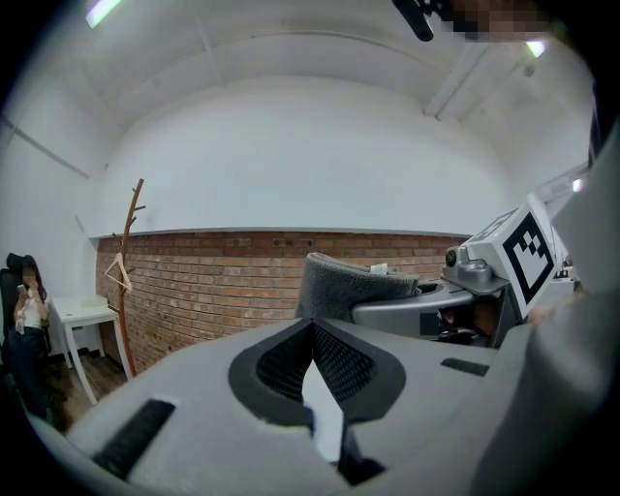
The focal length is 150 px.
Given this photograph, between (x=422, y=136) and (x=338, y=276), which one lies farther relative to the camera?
(x=422, y=136)

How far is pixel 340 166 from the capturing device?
746 millimetres

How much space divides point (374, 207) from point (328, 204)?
250 mm

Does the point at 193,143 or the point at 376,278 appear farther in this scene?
the point at 193,143

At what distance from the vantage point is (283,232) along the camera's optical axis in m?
0.859

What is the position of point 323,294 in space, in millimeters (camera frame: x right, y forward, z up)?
(12, 130, -45)

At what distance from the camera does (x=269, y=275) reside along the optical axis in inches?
32.05

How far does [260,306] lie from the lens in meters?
0.780

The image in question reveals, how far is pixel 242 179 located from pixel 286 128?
0.443 metres

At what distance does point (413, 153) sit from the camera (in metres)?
0.759

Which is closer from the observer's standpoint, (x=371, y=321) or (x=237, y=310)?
(x=371, y=321)

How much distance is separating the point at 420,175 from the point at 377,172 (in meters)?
0.329

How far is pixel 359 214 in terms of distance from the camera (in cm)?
73.3

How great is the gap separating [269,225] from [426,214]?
3.038 ft

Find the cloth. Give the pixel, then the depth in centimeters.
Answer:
[352,284], 12.1 centimeters

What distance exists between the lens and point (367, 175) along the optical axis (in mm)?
746

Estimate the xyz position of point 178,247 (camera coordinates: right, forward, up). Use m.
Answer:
(-0.903, 0.811, -0.007)

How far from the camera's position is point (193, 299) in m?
0.762
